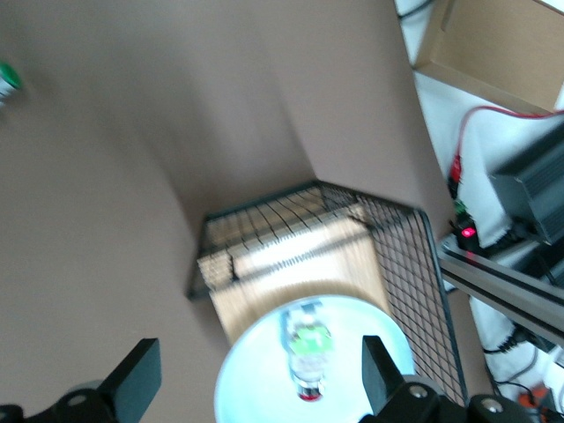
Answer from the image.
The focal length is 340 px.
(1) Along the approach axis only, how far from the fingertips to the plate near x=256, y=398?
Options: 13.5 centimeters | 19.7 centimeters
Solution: 13.5 centimeters
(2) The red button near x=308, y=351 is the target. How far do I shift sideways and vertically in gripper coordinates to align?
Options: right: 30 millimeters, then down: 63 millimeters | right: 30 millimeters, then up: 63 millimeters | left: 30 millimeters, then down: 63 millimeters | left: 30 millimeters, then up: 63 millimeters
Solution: right: 30 millimeters, then down: 63 millimeters
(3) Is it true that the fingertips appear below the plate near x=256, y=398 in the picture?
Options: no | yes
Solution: no
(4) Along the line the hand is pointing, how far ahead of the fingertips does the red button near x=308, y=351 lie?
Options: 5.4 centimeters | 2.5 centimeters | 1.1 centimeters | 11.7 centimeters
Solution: 11.7 centimeters
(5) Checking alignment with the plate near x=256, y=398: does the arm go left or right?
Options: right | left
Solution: left
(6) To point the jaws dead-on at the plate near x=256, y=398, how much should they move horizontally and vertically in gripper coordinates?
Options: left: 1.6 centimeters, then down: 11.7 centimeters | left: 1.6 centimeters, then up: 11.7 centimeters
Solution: left: 1.6 centimeters, then down: 11.7 centimeters
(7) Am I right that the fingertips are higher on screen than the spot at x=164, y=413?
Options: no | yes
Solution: yes
